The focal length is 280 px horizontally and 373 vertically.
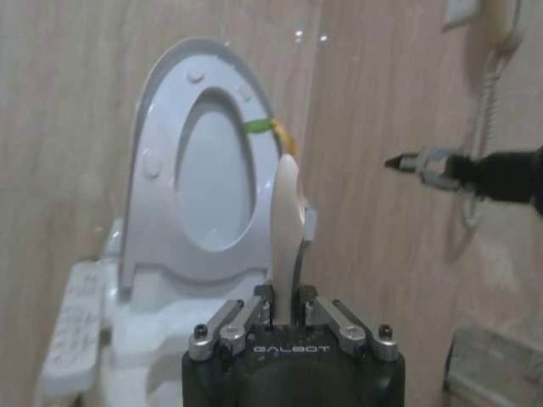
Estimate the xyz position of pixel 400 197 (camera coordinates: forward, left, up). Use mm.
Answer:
(800, -372, 20)

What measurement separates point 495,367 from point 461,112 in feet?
1.448

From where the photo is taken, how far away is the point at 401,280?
0.775 m

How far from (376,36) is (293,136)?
1.360 feet

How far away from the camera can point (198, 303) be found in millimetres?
656

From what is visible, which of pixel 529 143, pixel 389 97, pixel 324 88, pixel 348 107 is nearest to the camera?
pixel 529 143

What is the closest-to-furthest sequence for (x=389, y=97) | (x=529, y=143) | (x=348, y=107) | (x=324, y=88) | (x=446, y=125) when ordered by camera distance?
(x=529, y=143), (x=446, y=125), (x=389, y=97), (x=348, y=107), (x=324, y=88)

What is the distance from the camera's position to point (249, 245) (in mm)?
681

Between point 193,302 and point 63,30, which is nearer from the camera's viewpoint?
point 193,302

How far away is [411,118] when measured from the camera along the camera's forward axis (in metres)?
0.794

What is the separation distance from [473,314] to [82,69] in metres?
1.143

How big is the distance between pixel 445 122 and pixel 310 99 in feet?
1.971

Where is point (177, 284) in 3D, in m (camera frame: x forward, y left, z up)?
(0.625, 0.218, -0.132)

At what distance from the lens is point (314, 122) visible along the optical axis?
116.9 cm

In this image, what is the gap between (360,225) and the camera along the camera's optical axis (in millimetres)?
916

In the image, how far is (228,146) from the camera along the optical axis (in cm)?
75.0

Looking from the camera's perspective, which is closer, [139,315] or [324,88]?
[139,315]

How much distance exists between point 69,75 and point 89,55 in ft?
0.231

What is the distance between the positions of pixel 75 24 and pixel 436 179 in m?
0.969

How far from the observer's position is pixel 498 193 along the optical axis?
0.352 metres

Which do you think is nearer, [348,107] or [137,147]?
[137,147]

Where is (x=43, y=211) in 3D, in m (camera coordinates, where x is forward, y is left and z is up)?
(0.775, 0.652, -0.010)

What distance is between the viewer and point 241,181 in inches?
29.56
